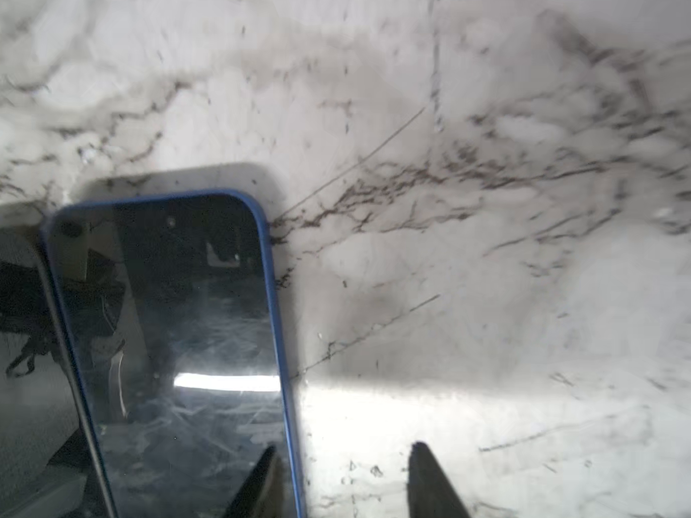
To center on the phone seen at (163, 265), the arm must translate left.
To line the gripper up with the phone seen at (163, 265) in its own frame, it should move 5.4 cm left and 4.2 cm up.
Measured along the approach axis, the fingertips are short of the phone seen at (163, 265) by 3.6 cm.
